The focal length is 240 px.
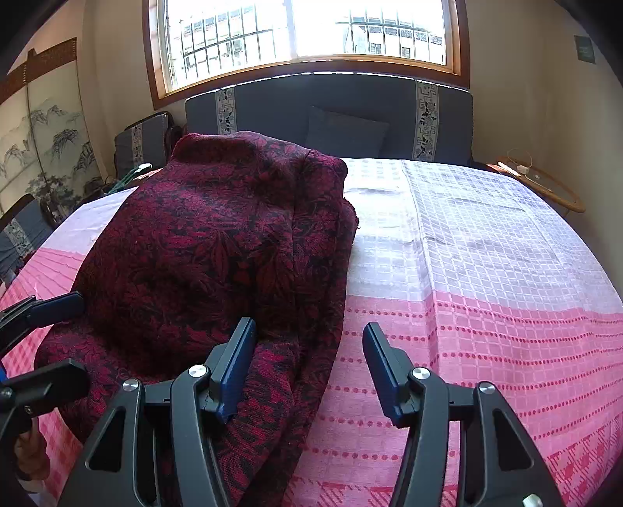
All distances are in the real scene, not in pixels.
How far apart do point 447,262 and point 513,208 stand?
234 mm

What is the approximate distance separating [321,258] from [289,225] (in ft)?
0.092

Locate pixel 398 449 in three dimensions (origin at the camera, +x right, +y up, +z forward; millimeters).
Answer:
(49, -101, 98)

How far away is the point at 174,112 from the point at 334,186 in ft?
5.452

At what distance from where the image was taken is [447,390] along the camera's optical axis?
6.4 cm

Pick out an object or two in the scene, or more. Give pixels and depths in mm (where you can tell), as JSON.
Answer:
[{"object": "grey-blue cushioned bench", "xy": [331, 112], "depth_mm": 912}, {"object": "wood-framed window", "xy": [307, 34]}]

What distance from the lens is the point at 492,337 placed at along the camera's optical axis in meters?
0.130

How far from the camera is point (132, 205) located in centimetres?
14.7

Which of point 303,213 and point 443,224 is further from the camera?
point 443,224

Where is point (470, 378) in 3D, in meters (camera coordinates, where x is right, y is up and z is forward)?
(0.097, -0.068, 0.110)

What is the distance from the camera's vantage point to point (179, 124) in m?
1.206

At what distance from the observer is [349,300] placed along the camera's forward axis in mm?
183

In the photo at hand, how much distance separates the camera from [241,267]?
5.10 inches

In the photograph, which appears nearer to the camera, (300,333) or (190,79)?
(300,333)

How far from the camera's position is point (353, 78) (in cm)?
84.8

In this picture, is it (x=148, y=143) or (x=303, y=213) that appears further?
(x=148, y=143)

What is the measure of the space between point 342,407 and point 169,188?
199 mm

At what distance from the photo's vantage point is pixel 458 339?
0.435 feet
